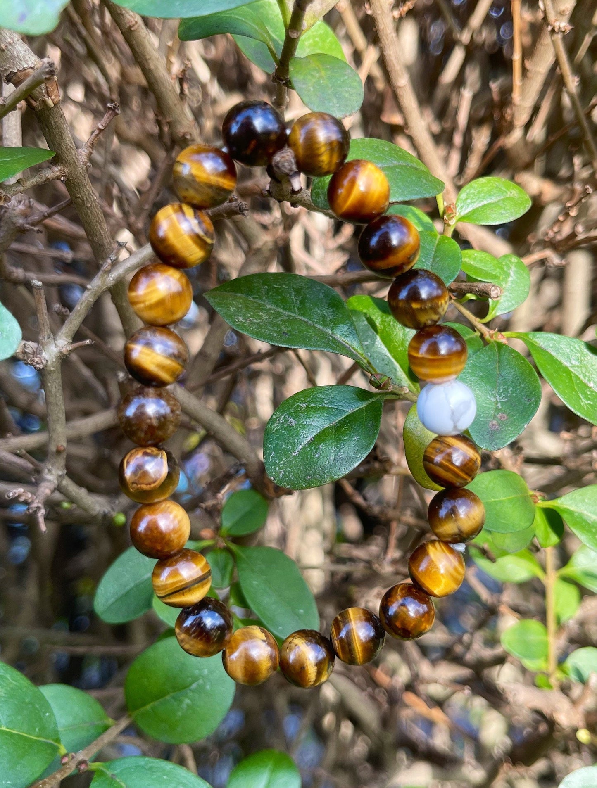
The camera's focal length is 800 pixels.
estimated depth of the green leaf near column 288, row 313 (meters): 0.119
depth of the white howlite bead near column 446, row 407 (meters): 0.104
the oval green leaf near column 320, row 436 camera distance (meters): 0.115
